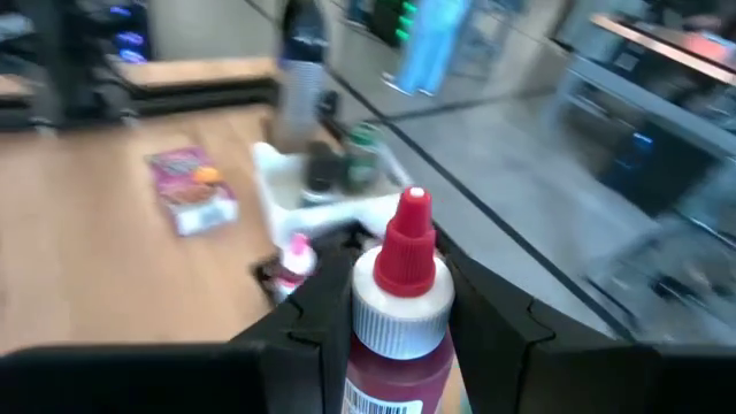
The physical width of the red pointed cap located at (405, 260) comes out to 11 millimetres.
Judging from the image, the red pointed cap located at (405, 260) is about 25 millimetres long.
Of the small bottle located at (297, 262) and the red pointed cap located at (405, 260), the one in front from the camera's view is the red pointed cap.
